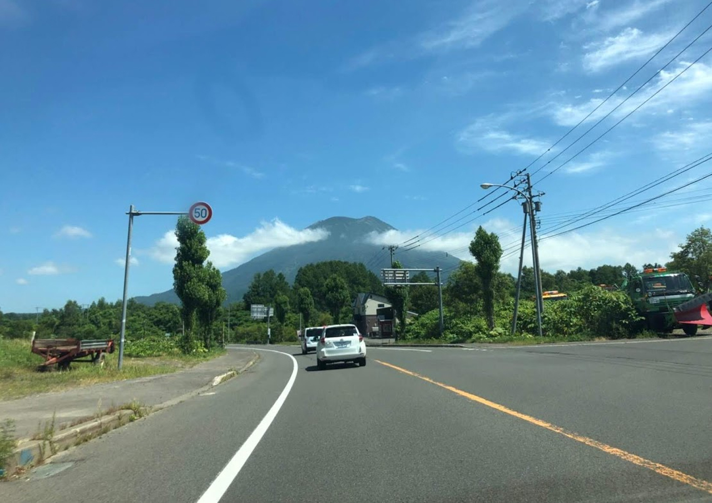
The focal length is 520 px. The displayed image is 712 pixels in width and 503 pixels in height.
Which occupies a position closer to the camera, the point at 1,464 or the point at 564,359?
the point at 1,464

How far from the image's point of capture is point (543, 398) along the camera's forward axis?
31.7 feet

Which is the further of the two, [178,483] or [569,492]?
[178,483]

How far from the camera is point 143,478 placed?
5.80 m

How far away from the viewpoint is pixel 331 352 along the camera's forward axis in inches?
787

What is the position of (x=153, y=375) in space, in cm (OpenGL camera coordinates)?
(-706, -432, -1817)

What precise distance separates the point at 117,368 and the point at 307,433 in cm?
1359

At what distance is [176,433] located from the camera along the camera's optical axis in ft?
27.8

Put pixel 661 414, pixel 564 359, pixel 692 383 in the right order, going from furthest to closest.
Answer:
pixel 564 359 → pixel 692 383 → pixel 661 414

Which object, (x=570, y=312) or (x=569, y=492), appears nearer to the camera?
(x=569, y=492)

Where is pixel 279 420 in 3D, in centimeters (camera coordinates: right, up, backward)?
(-134, -296, -912)

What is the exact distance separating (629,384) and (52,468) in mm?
10363

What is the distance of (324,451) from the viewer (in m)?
6.63

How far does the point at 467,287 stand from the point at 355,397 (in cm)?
5922

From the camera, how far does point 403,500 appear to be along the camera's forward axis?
469cm

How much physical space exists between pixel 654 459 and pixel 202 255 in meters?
29.6

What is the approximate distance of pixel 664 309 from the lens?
25.9 meters

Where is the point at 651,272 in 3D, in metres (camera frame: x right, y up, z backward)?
(15.38, -1.10, -27.12)

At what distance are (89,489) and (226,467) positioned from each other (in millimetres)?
1421

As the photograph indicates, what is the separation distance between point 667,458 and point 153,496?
5.30 meters

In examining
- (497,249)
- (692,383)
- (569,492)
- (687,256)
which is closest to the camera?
(569,492)

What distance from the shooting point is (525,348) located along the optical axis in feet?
85.3

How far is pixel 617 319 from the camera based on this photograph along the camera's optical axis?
28547mm
